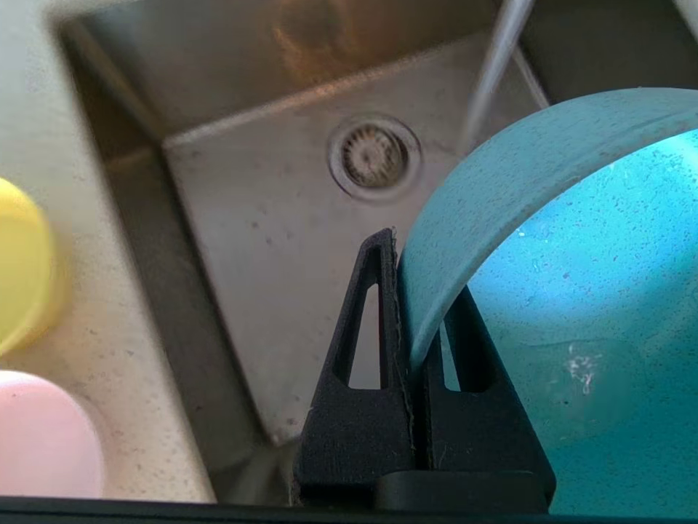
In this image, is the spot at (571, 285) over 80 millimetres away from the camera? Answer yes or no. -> yes
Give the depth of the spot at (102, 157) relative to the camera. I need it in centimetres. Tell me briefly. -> The depth of the spot at (102, 157) is 35 centimetres.
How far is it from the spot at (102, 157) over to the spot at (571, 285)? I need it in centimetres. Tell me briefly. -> From the spot at (102, 157) to the spot at (571, 285) it is 34 centimetres.
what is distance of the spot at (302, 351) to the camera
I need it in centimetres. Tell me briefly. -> From the lens, the spot at (302, 351) is about 54 centimetres away.
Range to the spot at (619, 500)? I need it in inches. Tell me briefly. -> The distance between the lens and the spot at (619, 500) is 5 inches.
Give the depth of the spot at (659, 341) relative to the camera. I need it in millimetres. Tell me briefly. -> The camera sees the spot at (659, 341) at a depth of 150 millimetres.
